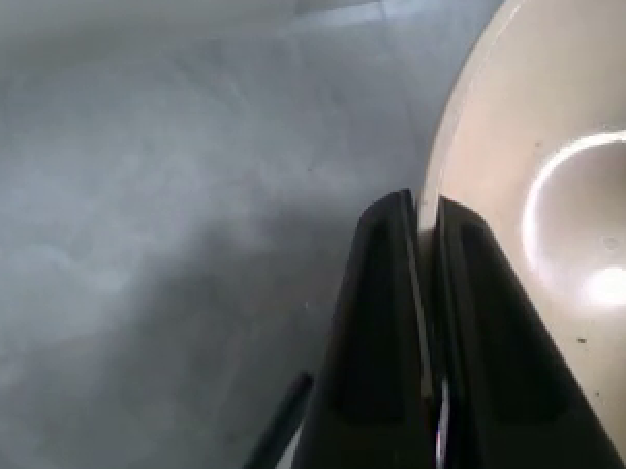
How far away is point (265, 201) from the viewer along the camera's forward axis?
0.669m

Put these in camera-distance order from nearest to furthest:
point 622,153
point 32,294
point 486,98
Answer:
point 486,98
point 622,153
point 32,294

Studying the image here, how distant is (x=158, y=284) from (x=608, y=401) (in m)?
0.534

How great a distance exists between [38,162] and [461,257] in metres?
0.609

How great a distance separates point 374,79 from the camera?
2.269ft

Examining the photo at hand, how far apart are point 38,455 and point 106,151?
286 mm

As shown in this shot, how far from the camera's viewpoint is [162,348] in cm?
64.7

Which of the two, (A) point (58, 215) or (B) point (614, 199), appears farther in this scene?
(A) point (58, 215)

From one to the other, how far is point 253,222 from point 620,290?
0.519 m

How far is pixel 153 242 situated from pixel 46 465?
0.739 feet

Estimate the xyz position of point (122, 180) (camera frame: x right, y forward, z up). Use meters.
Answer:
(-0.177, 0.650, 0.050)

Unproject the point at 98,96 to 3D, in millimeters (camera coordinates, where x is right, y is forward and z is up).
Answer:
(-200, 650, 129)

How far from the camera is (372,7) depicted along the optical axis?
0.695 metres

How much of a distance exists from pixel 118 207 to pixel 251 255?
0.429ft

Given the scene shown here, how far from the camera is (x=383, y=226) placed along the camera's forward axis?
10.8cm

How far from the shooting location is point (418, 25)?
70.0cm

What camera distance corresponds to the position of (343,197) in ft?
2.235

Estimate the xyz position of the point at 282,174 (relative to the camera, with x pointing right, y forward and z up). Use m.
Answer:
(-0.029, 0.673, 0.059)

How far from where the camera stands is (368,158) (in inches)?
27.05

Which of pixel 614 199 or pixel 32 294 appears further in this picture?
pixel 32 294

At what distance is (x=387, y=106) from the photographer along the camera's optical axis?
692 mm

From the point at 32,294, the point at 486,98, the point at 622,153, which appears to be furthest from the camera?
the point at 32,294

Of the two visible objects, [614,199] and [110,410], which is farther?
[110,410]
